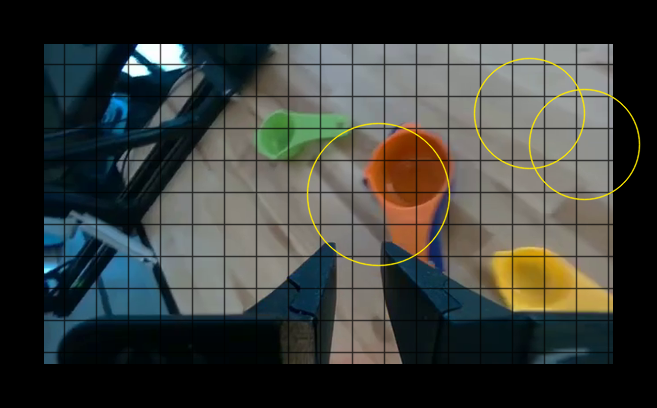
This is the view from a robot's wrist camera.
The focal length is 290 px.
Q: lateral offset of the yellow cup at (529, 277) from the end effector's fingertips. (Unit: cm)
16.4 to the right
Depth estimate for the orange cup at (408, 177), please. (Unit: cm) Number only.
32.3
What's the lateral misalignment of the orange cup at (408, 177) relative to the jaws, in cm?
7.3 to the right
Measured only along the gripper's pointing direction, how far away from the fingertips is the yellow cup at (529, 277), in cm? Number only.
12.0
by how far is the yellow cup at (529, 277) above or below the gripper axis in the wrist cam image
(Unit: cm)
9.5 down
